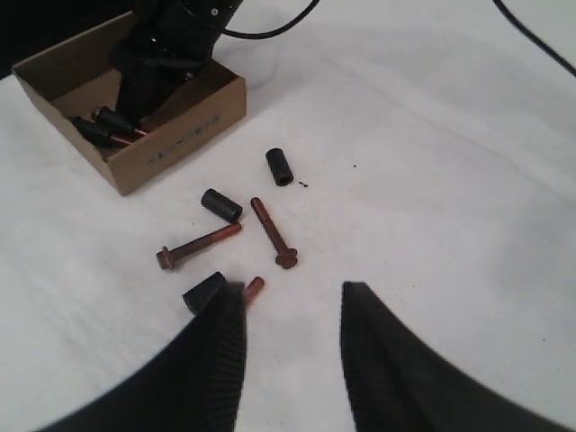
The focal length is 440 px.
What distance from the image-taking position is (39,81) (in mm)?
426

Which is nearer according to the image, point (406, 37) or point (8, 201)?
point (8, 201)

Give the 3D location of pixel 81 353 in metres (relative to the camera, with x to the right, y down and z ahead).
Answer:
(-0.149, 0.113, 0.324)

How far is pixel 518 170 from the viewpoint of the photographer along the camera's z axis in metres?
0.462

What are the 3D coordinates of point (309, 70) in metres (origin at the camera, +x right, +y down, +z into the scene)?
(0.023, -0.145, 0.510)

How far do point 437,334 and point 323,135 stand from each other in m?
0.218

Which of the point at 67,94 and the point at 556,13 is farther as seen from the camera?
the point at 556,13

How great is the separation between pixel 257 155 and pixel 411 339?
0.361 m

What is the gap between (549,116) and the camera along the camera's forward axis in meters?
0.509

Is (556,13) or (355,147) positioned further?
(556,13)

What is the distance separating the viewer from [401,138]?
0.470 metres

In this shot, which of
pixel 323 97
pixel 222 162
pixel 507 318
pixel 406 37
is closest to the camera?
pixel 507 318

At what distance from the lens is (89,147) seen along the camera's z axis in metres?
0.368

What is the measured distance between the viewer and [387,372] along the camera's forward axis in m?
0.075

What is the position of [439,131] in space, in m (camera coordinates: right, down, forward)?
(0.162, -0.070, 0.480)

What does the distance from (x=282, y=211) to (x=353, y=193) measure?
0.073 meters

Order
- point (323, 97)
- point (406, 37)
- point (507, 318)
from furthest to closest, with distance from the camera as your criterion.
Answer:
point (406, 37) → point (323, 97) → point (507, 318)

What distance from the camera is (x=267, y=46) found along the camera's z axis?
20.69 inches

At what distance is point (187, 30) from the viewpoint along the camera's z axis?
347 millimetres

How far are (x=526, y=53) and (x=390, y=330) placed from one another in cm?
59.1

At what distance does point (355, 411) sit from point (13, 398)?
0.982 ft

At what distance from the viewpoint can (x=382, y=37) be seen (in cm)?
55.6

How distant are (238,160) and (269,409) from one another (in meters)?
0.221
